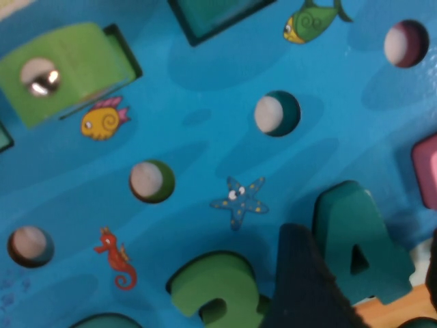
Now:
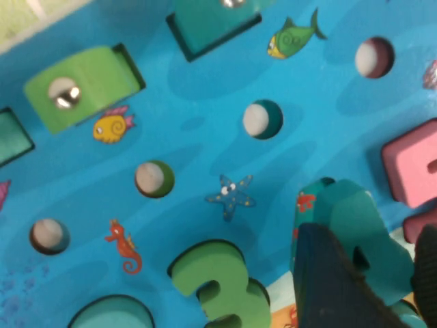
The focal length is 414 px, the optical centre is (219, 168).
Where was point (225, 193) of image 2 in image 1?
[233, 197]
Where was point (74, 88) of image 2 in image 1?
[52, 72]
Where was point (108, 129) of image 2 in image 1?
[99, 124]
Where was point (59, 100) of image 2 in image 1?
[34, 86]
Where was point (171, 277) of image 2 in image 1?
[170, 293]
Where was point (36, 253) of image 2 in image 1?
[15, 266]
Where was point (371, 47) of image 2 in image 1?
[401, 32]
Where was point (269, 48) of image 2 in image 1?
[285, 31]
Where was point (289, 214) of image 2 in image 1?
[305, 223]
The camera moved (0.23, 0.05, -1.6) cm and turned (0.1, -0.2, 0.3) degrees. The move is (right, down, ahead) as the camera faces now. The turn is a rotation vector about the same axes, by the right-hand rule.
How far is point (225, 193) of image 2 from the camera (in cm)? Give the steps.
Same point in image 1: (233, 197)
Lens distortion: small
Without the rotation = (233, 197) rotated by (-0.1, 0.2, -0.3) degrees = (235, 198)
Shift in x = 235 - 225 = 10 px
Pixels from centre = 235 - 219 = 16 px
Depth = (focal length * move right - pixels from centre * move ahead) / shift = (414 * 0.23 - 16 * (-1.6)) / 10 = (95.22 - (-25.6)) / 10 = 120.82 / 10 = 12.1 cm
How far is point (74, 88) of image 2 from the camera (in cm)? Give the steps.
Same point in image 1: (52, 72)
Lens distortion: small
Without the rotation = (52, 72) rotated by (-0.1, 0.2, -0.3) degrees = (53, 74)
Shift in x = 53 - 74 = -21 px
Pixels from centre = 53 - 219 = -166 px
Depth = (focal length * move right - pixels from centre * move ahead) / shift = (414 * 0.23 - (-166) * (-1.6)) / (-21) = (95.22 - 265.6) / (-21) = -170.38 / (-21) = 8.1 cm
